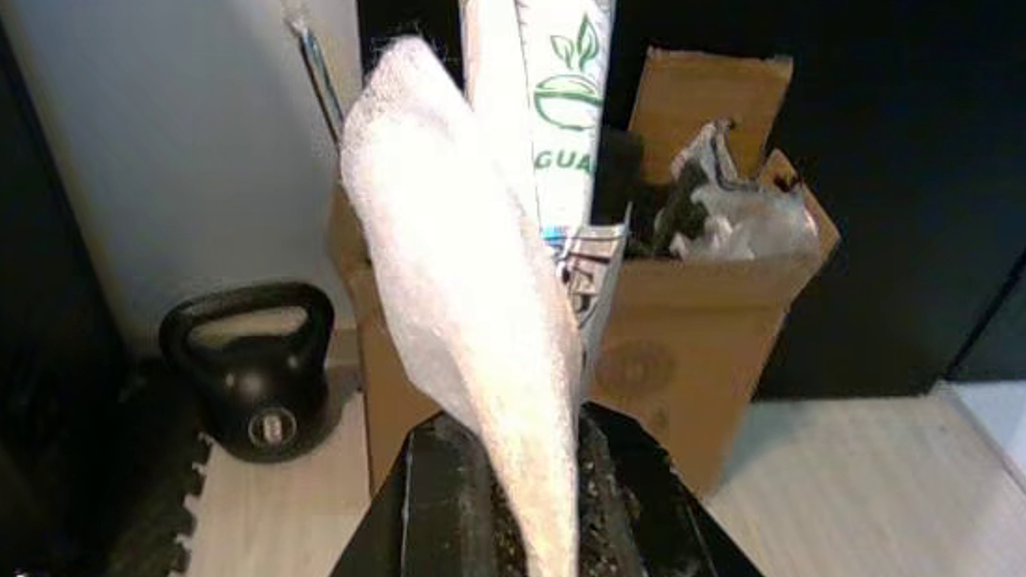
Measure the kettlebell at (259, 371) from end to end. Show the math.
Actual span ≈ 17.3 cm
Edges: (178, 371), (323, 371)
Apparent span = 323 - 178 = 145 px
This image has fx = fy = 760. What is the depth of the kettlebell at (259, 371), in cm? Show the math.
Distance = focal length * actual span / apparent span = 760 * 17.3 / 145 = 90.7 cm
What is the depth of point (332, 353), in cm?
106.6
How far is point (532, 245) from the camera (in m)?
0.077
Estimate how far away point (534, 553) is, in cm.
6.5
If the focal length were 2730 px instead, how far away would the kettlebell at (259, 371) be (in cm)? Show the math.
Distance = focal length * actual span / apparent span = 2730 * 17.3 / 145 = 325.7 cm
